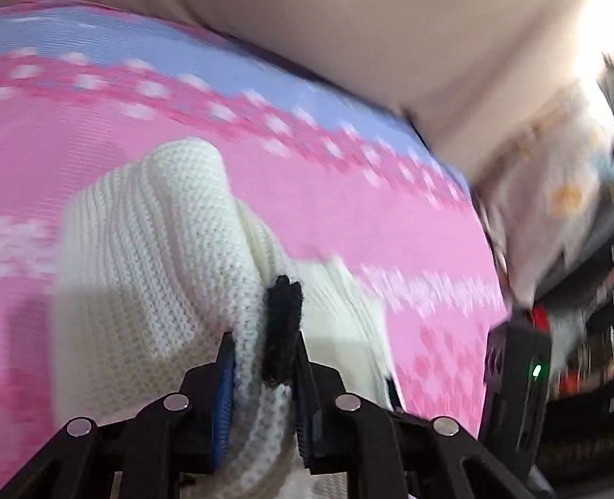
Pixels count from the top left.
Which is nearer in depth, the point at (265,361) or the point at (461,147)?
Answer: Looks like the point at (265,361).
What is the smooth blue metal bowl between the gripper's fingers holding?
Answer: It's not a bowl; it's white knitted cloth.
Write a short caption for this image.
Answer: Gripper picking up a knitted garment from a bed
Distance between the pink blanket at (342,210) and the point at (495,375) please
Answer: Just about 341 mm.
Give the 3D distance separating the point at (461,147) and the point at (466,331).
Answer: approx 501 mm
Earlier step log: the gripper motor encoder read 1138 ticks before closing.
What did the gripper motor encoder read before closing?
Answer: The encoder read 1138 ticks before the gripper closed.
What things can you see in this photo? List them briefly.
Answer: White knitted fabric, patterned bedding, black gripper, blurry background items
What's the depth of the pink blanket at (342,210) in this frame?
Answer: Estimated at 471 mm.
